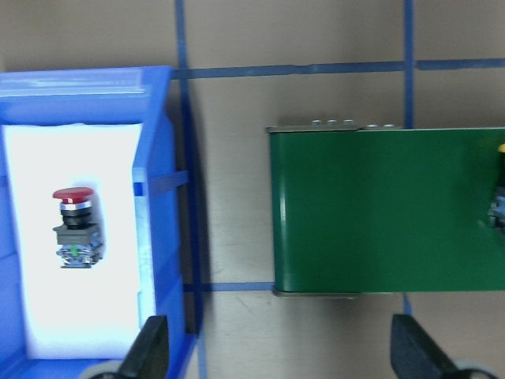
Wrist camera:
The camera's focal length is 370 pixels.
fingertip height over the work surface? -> The tips are 25 cm up.
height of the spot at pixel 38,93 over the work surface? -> Its height is 6 cm.
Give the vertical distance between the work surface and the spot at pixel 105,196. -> Its height is 3 cm.
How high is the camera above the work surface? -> The camera is at 41 cm.
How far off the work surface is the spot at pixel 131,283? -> Its height is 3 cm.
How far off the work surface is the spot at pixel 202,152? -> Its height is 0 cm.
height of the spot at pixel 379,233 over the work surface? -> Its height is 7 cm.
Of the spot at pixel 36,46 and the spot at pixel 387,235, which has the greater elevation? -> The spot at pixel 387,235 is higher.
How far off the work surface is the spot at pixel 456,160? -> It's 7 cm up.
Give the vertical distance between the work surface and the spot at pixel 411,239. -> It's 7 cm up.
